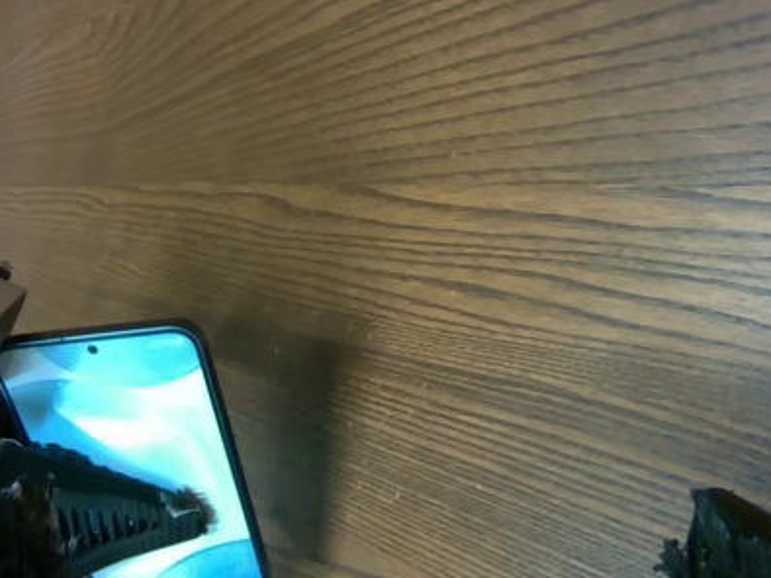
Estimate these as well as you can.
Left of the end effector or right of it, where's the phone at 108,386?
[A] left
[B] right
A
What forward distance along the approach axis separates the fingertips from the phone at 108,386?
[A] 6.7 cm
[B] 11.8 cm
B
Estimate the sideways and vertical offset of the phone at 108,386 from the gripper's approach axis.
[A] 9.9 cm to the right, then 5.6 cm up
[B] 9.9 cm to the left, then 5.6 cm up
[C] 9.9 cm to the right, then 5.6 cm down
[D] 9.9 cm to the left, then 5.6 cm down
D
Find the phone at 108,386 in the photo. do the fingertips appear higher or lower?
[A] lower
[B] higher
A
